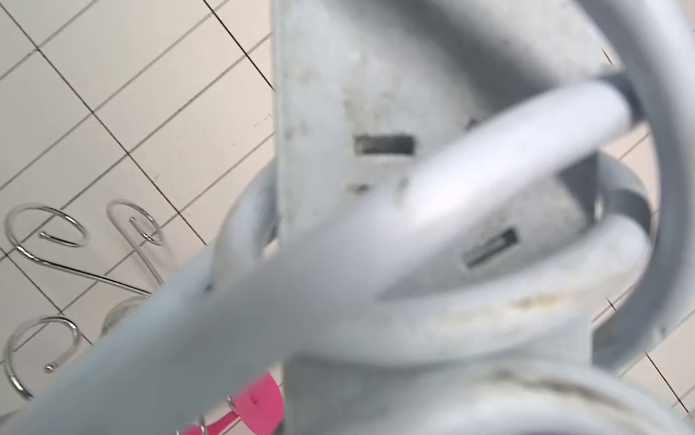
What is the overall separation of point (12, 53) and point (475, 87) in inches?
23.51

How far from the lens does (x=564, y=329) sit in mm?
70

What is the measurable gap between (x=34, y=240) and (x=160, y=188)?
137 millimetres

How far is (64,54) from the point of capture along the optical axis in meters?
0.528

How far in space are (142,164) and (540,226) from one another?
537mm

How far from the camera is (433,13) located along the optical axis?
0.220ft

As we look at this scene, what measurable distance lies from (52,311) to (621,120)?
2.086 ft

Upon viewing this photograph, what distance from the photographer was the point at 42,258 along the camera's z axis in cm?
57.6

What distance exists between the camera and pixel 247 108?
52.6cm

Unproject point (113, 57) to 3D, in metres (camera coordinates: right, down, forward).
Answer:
(-0.233, -0.156, 0.525)

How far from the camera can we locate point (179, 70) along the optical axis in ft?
1.715

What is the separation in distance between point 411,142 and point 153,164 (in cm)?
52.1

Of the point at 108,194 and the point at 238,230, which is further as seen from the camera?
the point at 108,194

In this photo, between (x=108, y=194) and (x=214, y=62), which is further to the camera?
(x=108, y=194)

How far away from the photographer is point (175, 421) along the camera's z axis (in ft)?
0.238

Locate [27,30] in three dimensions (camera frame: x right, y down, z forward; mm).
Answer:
(-314, -179, 526)

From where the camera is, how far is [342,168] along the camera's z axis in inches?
2.88

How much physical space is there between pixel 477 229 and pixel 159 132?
1.710 ft

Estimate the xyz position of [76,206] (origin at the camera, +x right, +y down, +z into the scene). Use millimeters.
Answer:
(-275, -16, 562)

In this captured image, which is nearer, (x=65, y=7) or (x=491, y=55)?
(x=491, y=55)

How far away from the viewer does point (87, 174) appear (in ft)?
1.820
